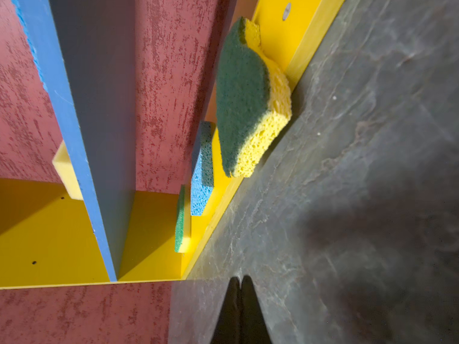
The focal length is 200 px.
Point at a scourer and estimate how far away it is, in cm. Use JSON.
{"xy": [254, 93], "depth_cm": 11.9}
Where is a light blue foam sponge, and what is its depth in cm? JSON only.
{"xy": [202, 180], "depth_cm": 26.0}
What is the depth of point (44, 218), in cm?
40.7
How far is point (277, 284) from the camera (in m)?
0.131
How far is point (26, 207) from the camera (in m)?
0.406
